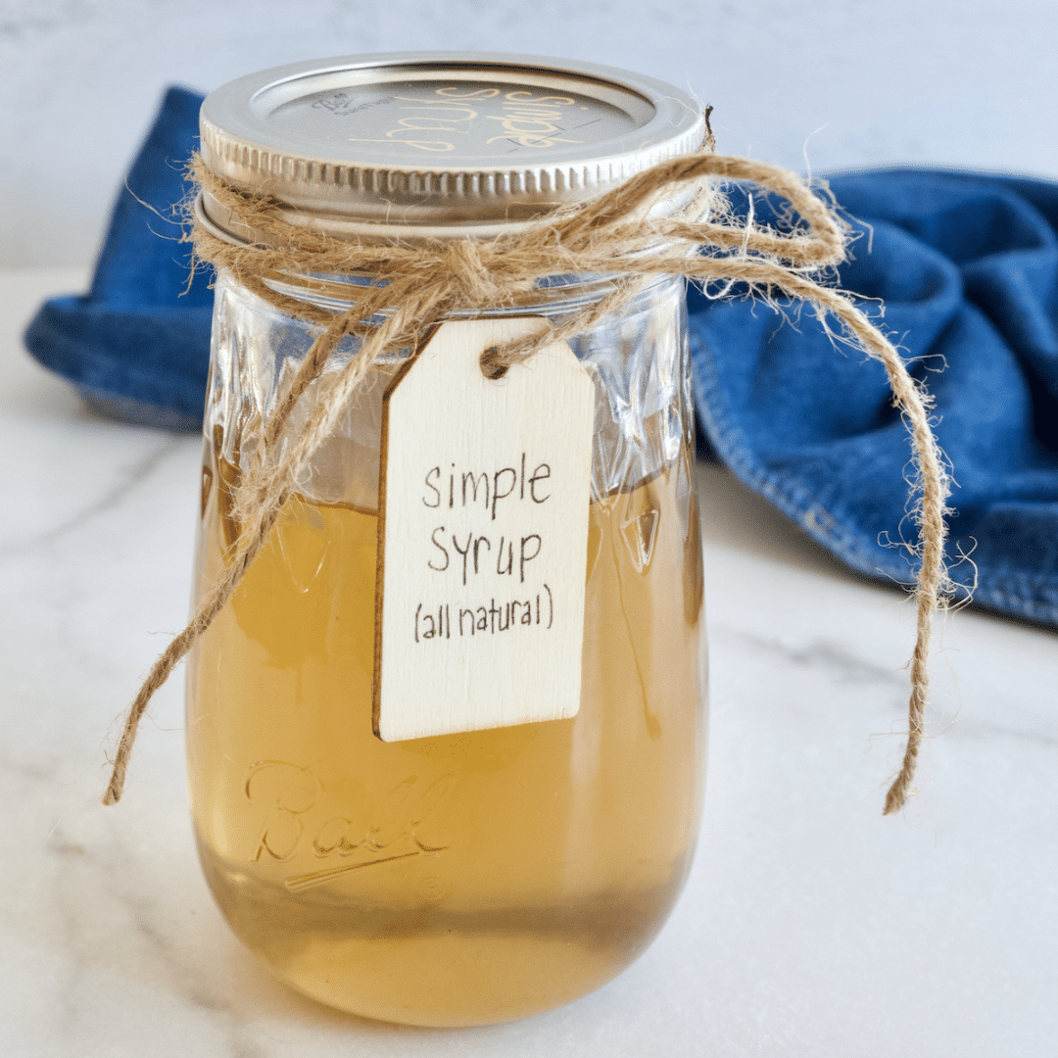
Operator: Let me know the depth of the silver metal lid near (x=437, y=141). Report lengths in cm.
Robot: Close to 27.1 centimeters.
Operator: wondering how long the silver metal lid near (x=437, y=141) is
Report lengths in cm.
Robot: Around 7.2 centimeters long.
Operator: Okay, and how long is the wooden gift tag? Report lengths in cm.
Robot: I'd guess 5.9 centimeters.
Operator: From this photo, how wide is the glass mason jar near (x=298, y=625)? Report lengths in cm.
Robot: About 7.7 centimeters across.
Operator: 1 centimeter: is the wooden gift tag wider than that?
Robot: yes
Operator: How far are the glass mason jar near (x=298, y=625) and the silver metal lid near (x=437, y=141) from each other? Report lengths in cm.
Robot: They're about 7.6 centimeters apart.
